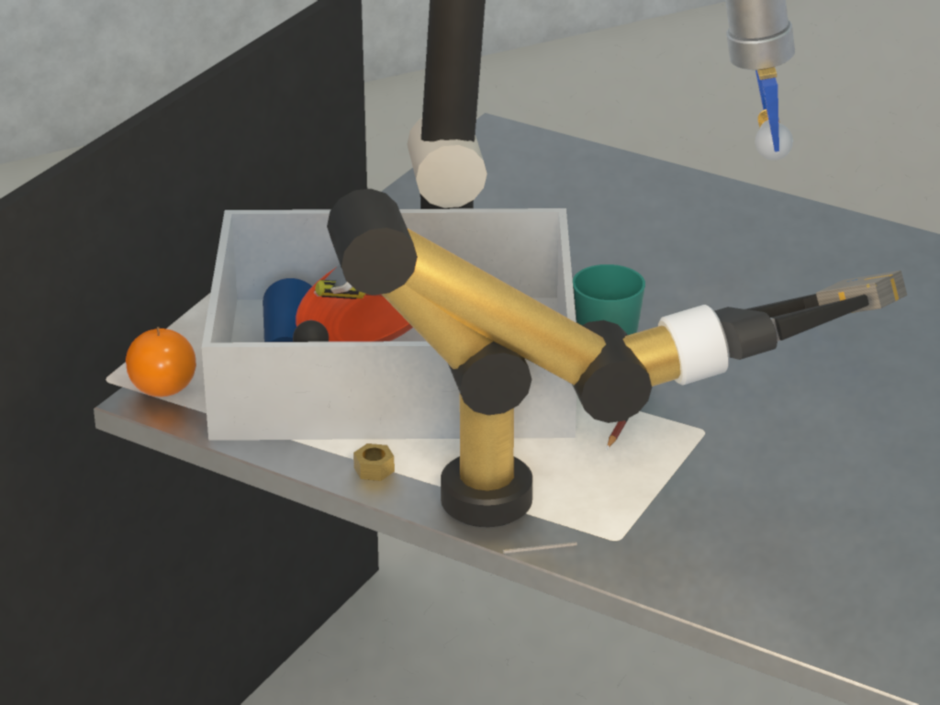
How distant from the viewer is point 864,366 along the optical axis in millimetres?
2653

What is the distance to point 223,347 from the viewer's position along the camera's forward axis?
2.468 m

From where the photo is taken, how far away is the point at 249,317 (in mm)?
2743

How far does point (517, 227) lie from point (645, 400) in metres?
0.453

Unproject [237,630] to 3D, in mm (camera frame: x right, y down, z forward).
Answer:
(-343, 410, 3426)

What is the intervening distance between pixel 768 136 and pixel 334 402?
0.667 meters

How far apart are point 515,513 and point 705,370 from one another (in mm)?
246

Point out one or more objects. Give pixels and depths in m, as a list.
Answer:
- nut [374,462]: 2.461 m
- bulb [767,141]: 2.805 m

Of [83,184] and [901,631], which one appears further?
[83,184]

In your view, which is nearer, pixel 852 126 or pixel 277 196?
pixel 277 196

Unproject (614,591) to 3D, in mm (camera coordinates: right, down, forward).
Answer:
(144, 238, 2307)

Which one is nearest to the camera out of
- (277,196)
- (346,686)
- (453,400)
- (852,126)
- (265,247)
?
(453,400)

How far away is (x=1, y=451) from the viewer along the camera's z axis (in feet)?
9.205

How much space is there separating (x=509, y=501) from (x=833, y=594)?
34.2 centimetres

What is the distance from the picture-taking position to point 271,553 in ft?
11.320

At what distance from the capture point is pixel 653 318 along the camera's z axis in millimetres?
2744

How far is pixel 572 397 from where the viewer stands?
2506 millimetres

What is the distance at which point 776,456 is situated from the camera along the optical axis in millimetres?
2503
